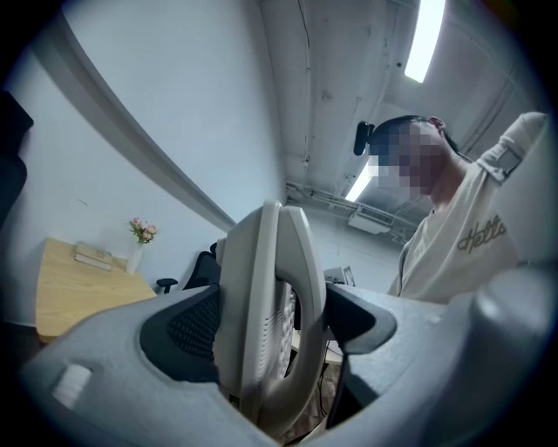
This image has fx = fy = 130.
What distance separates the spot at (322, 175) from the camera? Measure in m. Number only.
2.6
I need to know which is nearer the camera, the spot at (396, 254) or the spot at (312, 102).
spot at (312, 102)
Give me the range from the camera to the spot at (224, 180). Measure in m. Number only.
1.2
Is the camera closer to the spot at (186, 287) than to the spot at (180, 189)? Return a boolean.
False
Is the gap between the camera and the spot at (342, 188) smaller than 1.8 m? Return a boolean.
False
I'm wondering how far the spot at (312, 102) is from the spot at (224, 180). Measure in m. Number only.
1.7
